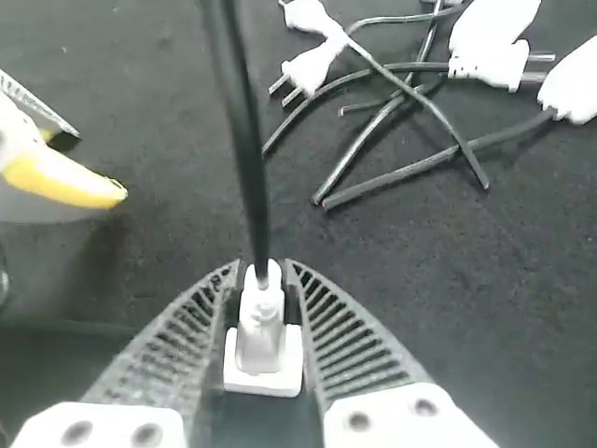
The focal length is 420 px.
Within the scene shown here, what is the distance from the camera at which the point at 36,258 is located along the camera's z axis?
194 mm

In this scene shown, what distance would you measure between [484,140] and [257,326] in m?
0.160

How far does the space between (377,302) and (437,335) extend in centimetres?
2.6

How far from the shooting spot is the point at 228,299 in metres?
0.112

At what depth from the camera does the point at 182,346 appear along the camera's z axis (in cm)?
9.4

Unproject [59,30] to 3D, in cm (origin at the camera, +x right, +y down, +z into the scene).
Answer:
(-15.9, -12.7, 28.9)

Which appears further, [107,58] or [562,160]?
[107,58]

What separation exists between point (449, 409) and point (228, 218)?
142 millimetres

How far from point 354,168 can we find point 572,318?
0.370ft

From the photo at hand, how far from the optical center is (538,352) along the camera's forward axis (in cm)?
16.3

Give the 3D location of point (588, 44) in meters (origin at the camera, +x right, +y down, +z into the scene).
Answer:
(0.162, -0.095, 0.231)

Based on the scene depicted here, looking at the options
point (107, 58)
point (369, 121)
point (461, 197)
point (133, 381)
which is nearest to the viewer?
point (133, 381)

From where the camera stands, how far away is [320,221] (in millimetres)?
198

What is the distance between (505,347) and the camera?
16.4 centimetres

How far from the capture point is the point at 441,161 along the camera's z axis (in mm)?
212

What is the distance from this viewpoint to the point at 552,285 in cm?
17.7

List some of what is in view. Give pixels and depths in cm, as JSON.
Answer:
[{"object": "white outlet socket", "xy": [263, 347], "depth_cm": 12.5}]

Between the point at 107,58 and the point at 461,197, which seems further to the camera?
the point at 107,58
